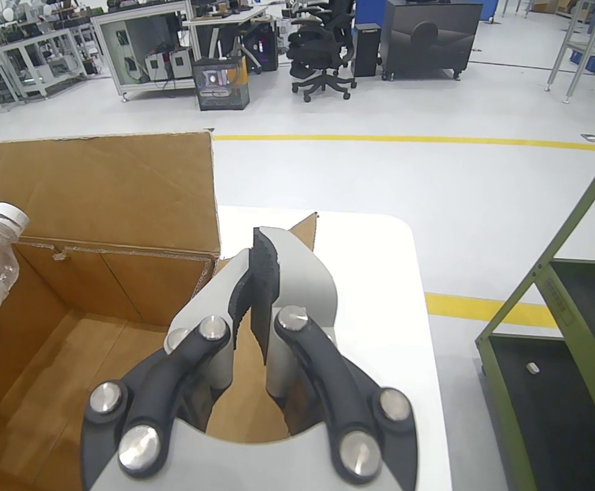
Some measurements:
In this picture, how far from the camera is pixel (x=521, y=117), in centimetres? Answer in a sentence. The depth of pixel (x=521, y=117) is 233.1 cm.
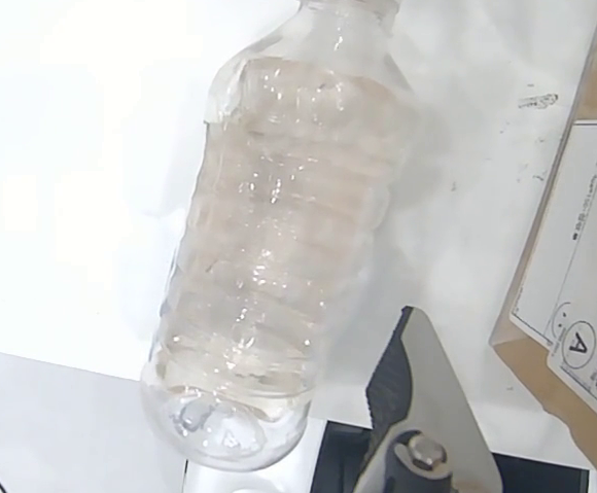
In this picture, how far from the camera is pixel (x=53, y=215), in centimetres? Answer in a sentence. The depth of pixel (x=53, y=215) is 20.6 cm.
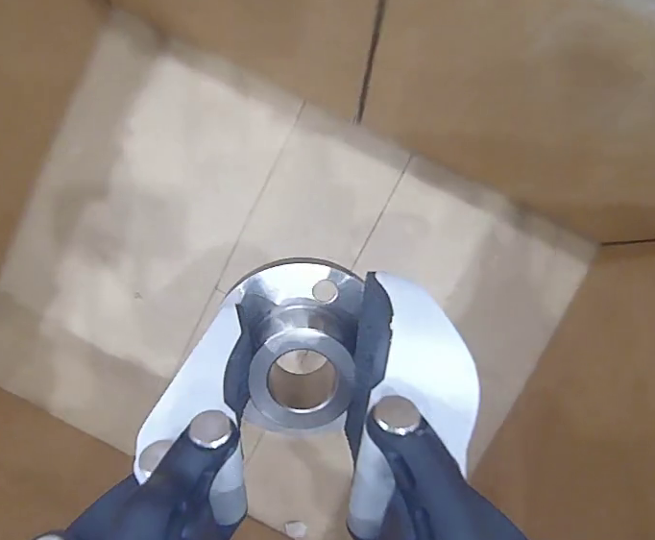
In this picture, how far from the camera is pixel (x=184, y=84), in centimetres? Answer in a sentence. The depth of pixel (x=184, y=84) is 24.7 cm.
